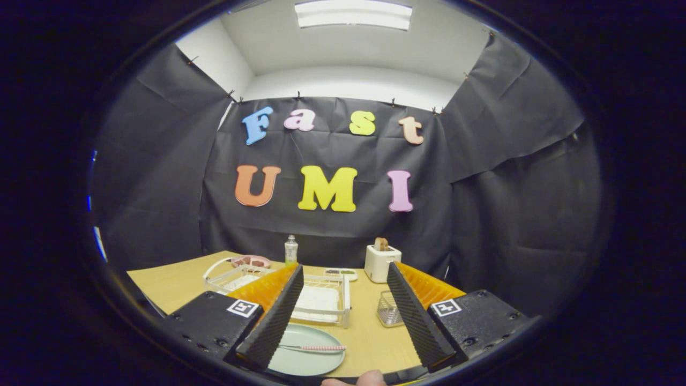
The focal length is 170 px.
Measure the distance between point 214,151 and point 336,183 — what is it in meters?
1.002

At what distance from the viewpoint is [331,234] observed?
3.294 feet

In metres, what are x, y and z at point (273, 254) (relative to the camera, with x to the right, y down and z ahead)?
(-0.468, 0.412, 0.947)

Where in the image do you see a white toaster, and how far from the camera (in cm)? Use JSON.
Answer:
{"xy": [381, 262], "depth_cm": 66.3}

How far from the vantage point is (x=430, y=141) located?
112.5 centimetres

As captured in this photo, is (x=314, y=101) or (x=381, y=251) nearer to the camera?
(x=381, y=251)

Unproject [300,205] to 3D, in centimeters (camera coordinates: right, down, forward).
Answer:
(-29.3, 5.9, 103.1)

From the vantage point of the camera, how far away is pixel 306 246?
97.4 cm

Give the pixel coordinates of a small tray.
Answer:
(344, 272)

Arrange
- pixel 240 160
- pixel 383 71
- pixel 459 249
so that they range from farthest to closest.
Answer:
pixel 383 71
pixel 240 160
pixel 459 249

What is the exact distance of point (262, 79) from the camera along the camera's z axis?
1264 mm

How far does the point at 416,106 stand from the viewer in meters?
1.216

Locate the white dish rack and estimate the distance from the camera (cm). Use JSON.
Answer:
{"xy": [321, 300], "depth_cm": 45.0}

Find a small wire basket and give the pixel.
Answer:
(389, 310)

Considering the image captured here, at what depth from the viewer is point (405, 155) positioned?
3.700 feet

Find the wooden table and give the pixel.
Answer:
[176, 284]

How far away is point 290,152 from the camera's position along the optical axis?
1.089 m

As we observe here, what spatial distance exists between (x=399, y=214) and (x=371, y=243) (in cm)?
27.1

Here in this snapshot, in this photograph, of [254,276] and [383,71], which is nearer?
[254,276]

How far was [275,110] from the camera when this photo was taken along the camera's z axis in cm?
113.1

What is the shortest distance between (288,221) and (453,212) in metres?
1.086

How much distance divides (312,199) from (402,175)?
0.610 metres

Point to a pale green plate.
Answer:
(308, 356)
